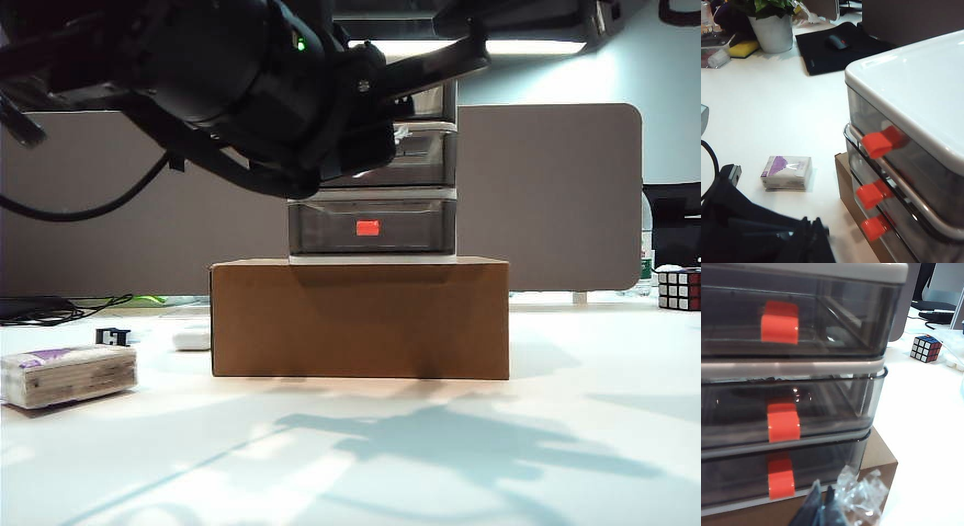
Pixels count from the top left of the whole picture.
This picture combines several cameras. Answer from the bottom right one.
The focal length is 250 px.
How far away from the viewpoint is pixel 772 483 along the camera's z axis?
0.16m

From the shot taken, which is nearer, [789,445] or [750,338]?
[750,338]

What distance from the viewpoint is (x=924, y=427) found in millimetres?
448

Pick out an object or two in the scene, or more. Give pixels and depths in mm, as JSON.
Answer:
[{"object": "drawer", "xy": [778, 389], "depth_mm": 146}]

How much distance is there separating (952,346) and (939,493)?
47.7 centimetres

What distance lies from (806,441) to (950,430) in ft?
1.21

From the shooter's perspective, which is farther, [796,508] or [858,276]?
[796,508]

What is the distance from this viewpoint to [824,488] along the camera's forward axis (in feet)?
0.64

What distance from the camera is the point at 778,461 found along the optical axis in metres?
0.17

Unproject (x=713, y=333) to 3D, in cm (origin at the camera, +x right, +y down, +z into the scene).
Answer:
(-5.5, -2.8, 12.0)

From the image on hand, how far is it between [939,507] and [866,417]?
8.14 inches

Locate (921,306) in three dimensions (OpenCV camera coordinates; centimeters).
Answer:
(44.6, -44.3, 123.4)

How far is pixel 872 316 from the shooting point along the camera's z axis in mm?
140

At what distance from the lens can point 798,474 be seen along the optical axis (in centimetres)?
18.1

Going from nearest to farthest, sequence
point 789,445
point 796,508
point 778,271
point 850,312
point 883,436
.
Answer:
point 778,271, point 850,312, point 789,445, point 796,508, point 883,436

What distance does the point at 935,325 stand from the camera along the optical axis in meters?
1.04

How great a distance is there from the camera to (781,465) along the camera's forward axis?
6.66 inches

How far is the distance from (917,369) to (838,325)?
60.8 centimetres
